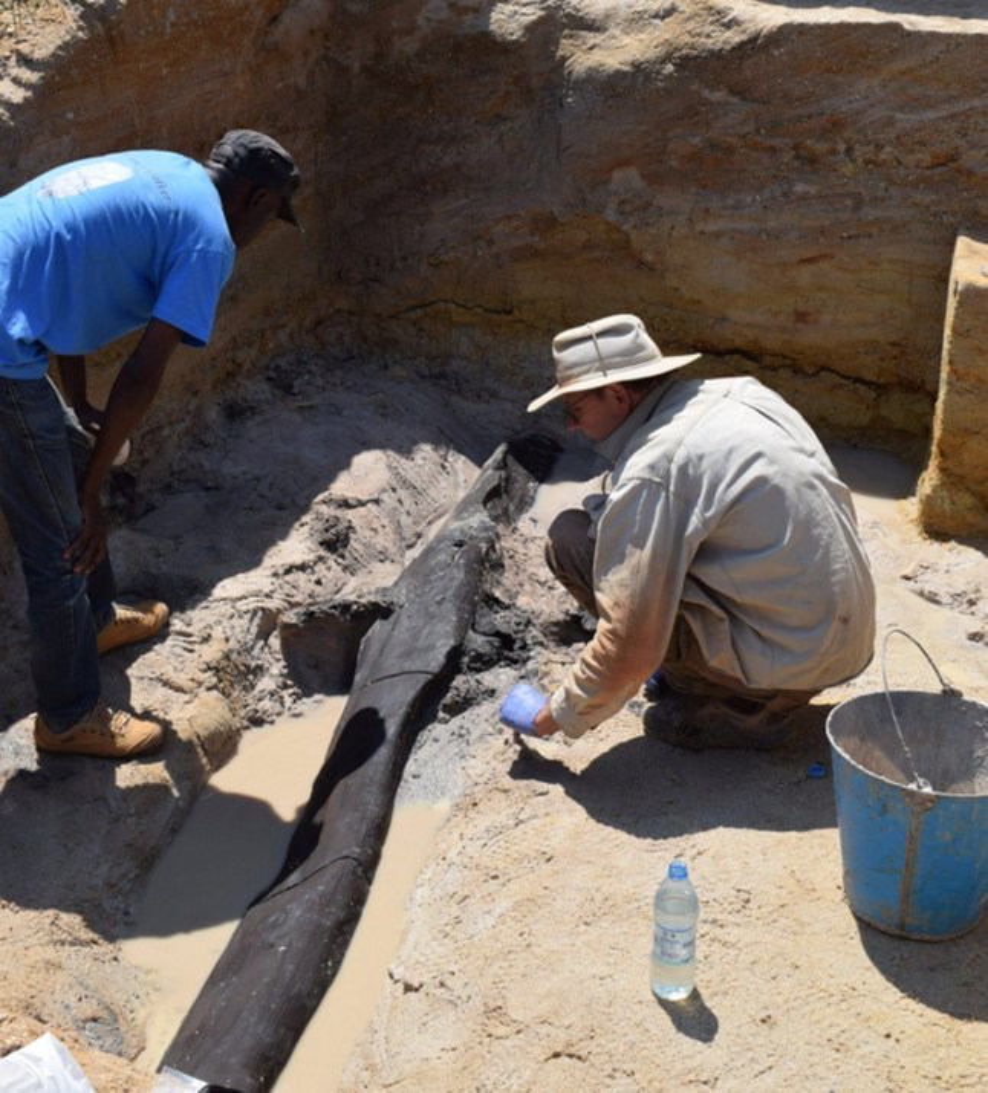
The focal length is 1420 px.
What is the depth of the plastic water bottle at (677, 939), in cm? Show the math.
Edge pixels: (678, 858), (673, 1002)
Physical size ~ 33.6 cm
Size in the image = sqrt((678 - 673)**2 + (1002 - 858)**2) = 144 px
Distance = focal length * physical size / size in the image = 1420 * 33.6 / 144 = 331.3 cm
